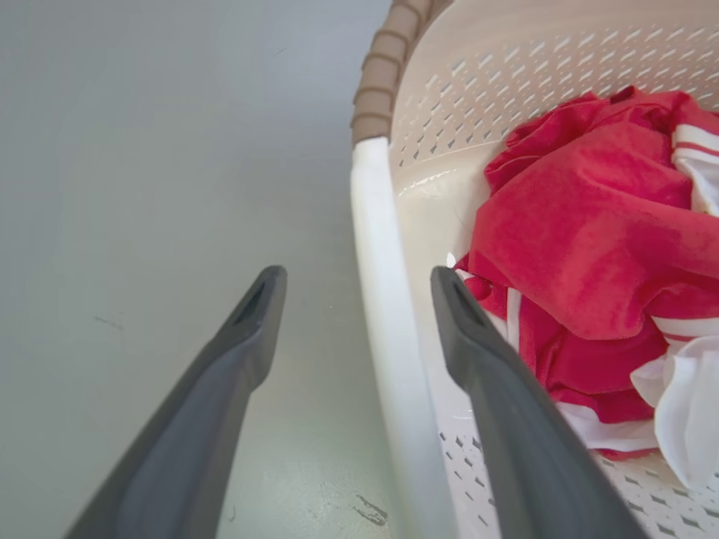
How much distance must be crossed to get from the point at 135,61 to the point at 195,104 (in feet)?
0.297

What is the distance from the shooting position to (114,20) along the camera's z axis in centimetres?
31.9

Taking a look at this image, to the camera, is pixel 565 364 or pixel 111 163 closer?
pixel 565 364

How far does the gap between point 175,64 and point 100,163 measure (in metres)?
0.112

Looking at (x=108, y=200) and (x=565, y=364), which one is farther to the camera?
(x=108, y=200)

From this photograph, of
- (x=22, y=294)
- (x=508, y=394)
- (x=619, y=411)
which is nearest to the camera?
(x=508, y=394)

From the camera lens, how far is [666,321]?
16.4cm

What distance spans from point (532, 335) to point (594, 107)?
128 mm

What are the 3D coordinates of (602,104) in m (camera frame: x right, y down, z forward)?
(0.133, -0.090, 0.196)

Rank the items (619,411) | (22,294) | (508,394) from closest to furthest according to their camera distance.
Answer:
(508,394)
(619,411)
(22,294)

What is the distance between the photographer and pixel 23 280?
11.58 inches

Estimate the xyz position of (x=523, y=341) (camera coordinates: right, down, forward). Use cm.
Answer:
(8.4, 3.7, 19.1)

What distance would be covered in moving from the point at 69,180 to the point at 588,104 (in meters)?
0.399

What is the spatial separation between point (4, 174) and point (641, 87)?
491 millimetres

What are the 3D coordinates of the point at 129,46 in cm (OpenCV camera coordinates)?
(-21.7, -21.1, 31.9)

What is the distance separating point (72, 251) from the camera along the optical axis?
294mm

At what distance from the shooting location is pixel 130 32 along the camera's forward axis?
0.320 metres

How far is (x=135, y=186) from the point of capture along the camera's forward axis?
296 mm

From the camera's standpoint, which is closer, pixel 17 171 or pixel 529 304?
pixel 529 304

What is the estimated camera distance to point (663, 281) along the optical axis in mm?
159

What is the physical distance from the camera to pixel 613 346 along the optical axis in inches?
7.15

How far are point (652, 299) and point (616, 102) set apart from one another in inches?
4.35

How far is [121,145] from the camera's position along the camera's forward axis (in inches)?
12.05
